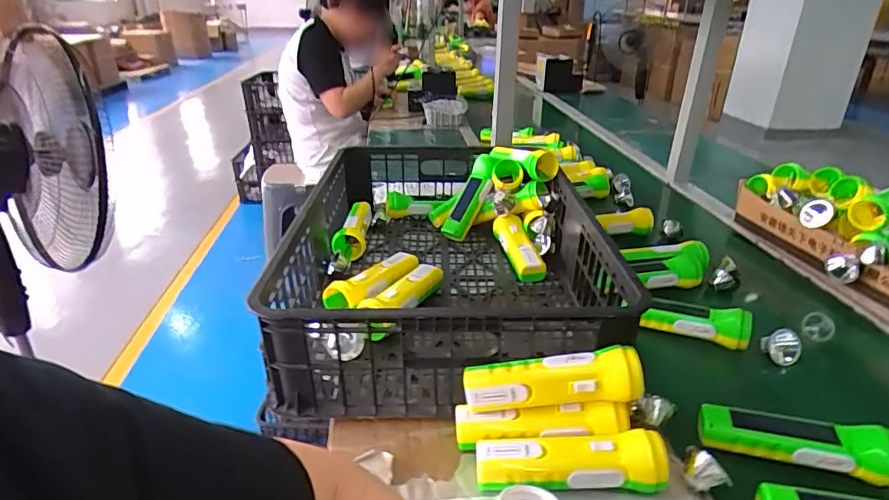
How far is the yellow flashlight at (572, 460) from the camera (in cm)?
46.0
